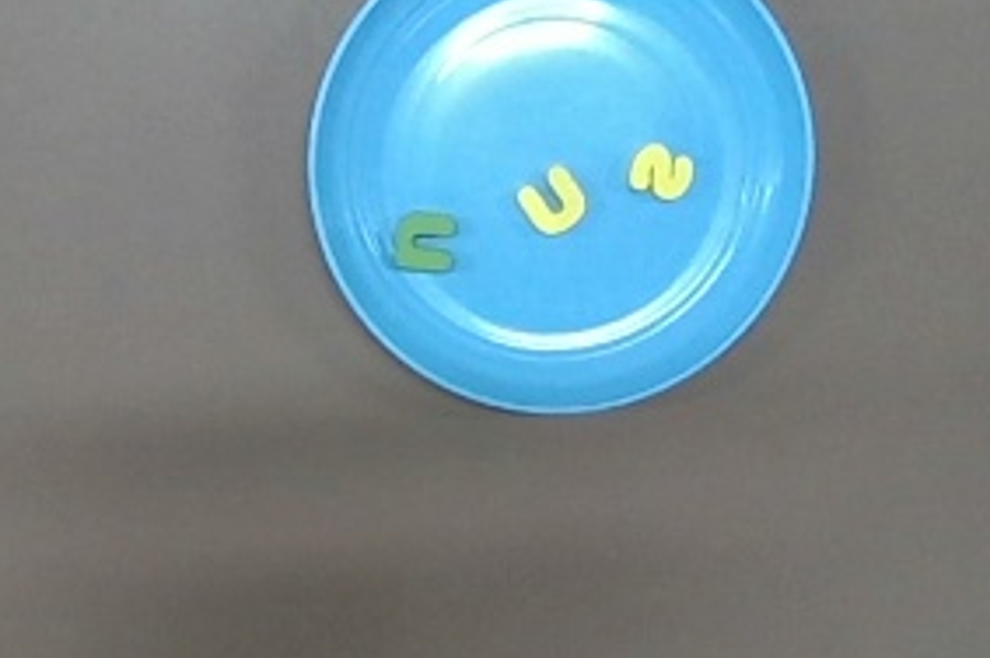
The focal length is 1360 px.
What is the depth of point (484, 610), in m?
0.583
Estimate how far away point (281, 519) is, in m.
0.577
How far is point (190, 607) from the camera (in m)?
0.583
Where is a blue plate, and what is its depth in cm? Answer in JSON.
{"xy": [557, 148], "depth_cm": 54.6}
